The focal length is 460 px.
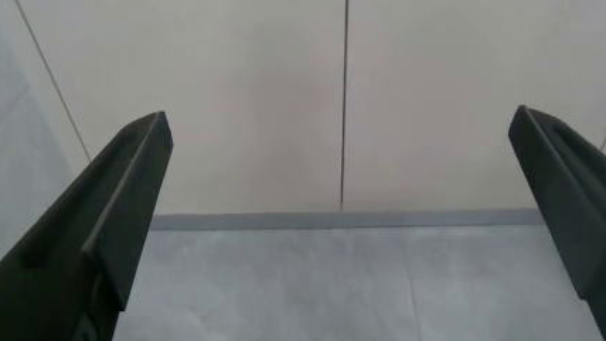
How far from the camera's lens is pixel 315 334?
0.810 meters

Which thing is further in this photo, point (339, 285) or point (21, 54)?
point (339, 285)

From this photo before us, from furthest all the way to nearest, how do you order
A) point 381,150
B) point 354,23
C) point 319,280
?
point 319,280 > point 381,150 > point 354,23

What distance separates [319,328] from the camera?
81.7 cm

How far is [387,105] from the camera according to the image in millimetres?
666

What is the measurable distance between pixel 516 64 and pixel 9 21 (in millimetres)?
650

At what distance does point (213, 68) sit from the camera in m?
0.613

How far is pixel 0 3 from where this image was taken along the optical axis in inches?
21.21

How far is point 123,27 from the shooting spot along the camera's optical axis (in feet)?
1.862

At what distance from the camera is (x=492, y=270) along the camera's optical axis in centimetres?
86.9

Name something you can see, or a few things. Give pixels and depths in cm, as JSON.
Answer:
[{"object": "grey tiled floor", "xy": [339, 296], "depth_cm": 85.1}, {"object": "double cabinet doors", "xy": [346, 70], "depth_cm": 62.1}]

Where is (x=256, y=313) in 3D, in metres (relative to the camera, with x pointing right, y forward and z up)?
(-0.082, 0.839, -0.254)

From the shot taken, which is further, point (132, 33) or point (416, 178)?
point (416, 178)

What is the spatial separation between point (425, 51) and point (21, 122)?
53.8cm

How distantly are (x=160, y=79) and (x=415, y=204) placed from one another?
0.481 m

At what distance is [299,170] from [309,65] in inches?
8.08

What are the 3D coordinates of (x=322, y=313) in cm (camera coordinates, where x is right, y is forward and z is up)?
(3.4, 83.3, -25.3)

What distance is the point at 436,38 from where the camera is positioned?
1.924 ft
